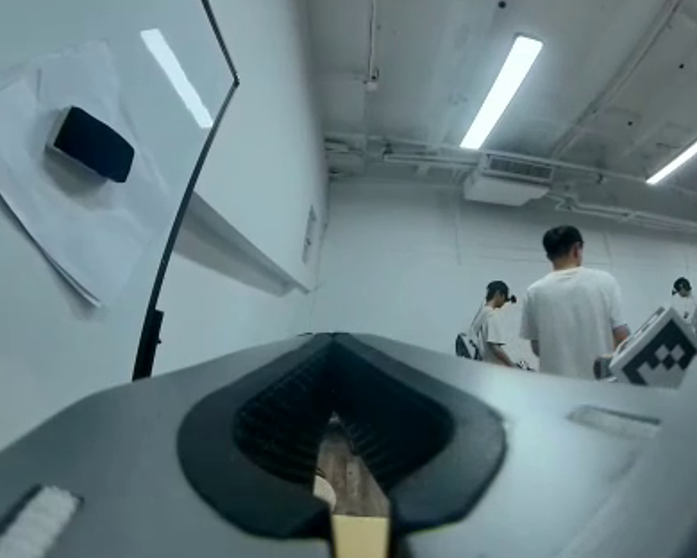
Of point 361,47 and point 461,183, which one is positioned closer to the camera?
point 361,47

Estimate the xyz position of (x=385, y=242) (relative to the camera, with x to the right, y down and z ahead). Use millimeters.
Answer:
(469, -457, 3413)

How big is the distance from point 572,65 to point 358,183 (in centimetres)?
289.0

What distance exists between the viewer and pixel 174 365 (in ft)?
3.323

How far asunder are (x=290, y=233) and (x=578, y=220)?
170.11 inches

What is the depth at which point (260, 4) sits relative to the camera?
0.722 m

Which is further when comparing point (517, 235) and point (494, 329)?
point (517, 235)

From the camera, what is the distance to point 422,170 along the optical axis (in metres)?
3.292

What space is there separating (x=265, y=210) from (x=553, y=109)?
3203mm

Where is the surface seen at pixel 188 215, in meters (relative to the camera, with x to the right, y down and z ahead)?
(-0.634, -0.226, 0.948)

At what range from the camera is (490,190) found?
120.41 inches

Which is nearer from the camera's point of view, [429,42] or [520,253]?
[429,42]

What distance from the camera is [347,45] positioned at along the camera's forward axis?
161.9cm

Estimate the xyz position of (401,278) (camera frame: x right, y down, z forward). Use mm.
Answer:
(650, 0, 3353)

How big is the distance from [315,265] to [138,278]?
2.851 meters

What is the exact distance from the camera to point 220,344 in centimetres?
141.4

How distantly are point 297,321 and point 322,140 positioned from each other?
2.074m

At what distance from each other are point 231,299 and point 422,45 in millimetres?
2460

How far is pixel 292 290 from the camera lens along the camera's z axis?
9.238ft

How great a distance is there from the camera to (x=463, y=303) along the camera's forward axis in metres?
3.313

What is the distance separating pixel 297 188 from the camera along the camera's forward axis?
193.9 cm

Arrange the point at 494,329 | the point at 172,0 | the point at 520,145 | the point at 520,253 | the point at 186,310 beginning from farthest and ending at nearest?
the point at 520,253
the point at 520,145
the point at 494,329
the point at 186,310
the point at 172,0

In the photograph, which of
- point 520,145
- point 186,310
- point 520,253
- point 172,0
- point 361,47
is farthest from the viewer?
point 520,253
